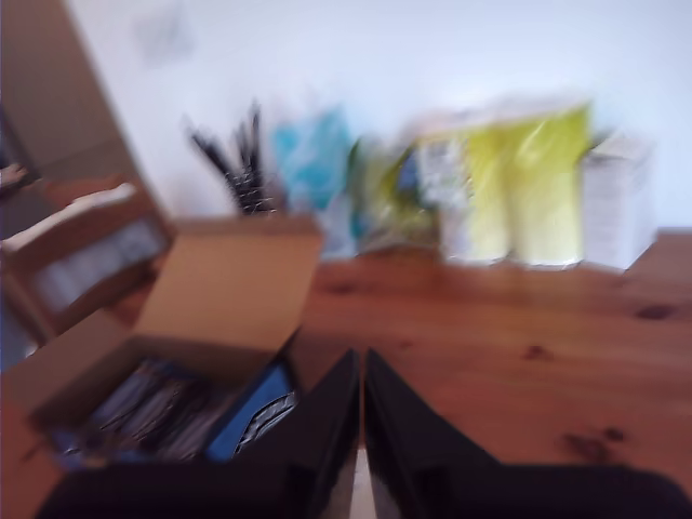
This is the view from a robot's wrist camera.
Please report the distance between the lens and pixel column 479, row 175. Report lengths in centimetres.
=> 65.6 cm or so.
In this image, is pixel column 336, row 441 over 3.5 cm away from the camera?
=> Yes.
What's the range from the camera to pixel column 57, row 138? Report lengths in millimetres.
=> I'd say 1519 mm.
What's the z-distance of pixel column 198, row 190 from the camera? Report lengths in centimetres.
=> I'd estimate 109.9 cm.
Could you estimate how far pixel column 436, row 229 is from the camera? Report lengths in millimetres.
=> Close to 767 mm.
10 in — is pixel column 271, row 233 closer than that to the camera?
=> No.
